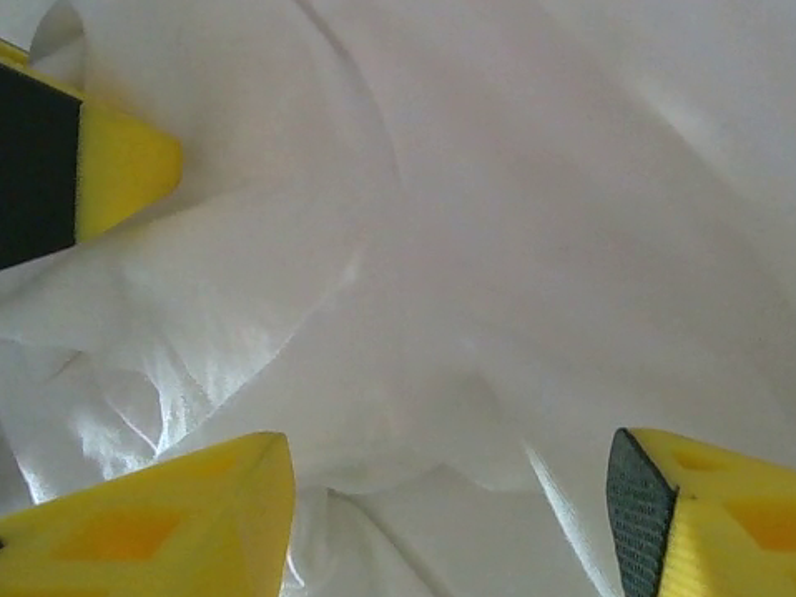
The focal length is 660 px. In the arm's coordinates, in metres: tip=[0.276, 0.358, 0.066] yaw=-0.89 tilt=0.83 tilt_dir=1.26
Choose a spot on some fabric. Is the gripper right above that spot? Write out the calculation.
Fabric: at (545, 178)
Spot straight below the gripper: (578, 427)
Gap right in the image ≈ -0.004 m
Gap up in the image ≈ 0.054 m
Image right, in the arm's axes = (cos(yaw), sin(yaw)) = (cos(-0.89), sin(-0.89)) = (0.629, -0.777)
Image up, in the arm's axes = (-sin(yaw), cos(yaw)) = (0.777, 0.629)
Move = gap right × image right + gap up × image up = -0.004 × (0.629, -0.777) + 0.054 × (0.777, 0.629) = (0.039, 0.037) m
Target = tip + move = (0.276, 0.358) + (0.039, 0.037) = (0.315, 0.395) m
Distance to move = √(0.039² + 0.037²) = 0.054 m
Lined up (within 0.02 m)? 0.054 ≥ 0.02, so no
